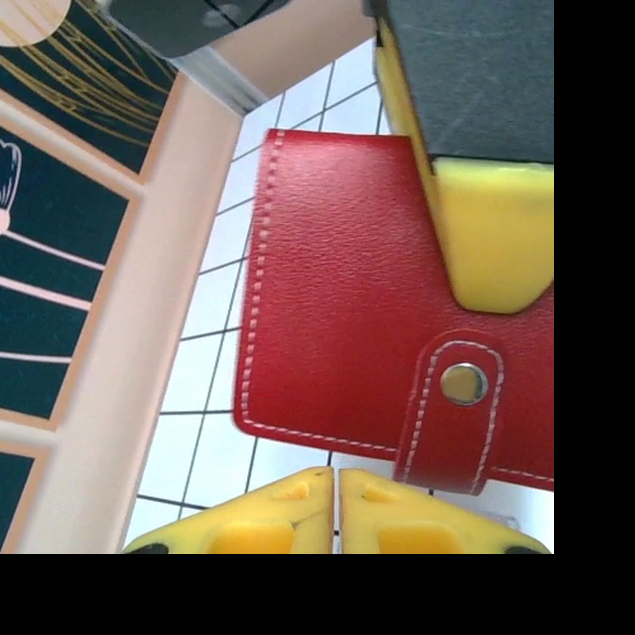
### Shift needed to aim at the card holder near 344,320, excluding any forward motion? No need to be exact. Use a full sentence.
Before approaching the card holder near 344,320, the arm must first move 0 centimeters to the right and 2 centimeters up.

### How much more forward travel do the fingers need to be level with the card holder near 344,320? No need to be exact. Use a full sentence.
The gripper's remaining advance to be level with the card holder near 344,320 is 3 centimeters.

